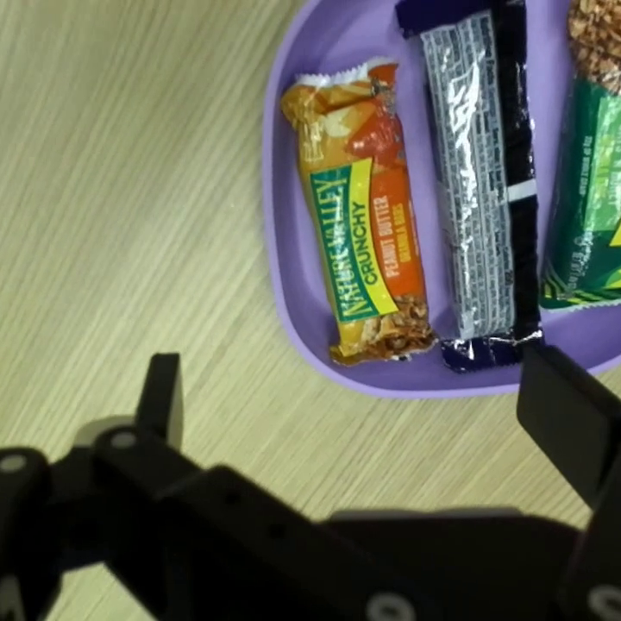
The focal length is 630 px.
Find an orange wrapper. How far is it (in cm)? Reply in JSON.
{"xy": [336, 106], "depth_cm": 24.2}
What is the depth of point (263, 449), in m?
0.329
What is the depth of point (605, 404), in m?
0.124
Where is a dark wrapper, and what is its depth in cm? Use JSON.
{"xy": [471, 31], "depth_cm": 23.2}
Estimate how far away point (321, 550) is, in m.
0.078
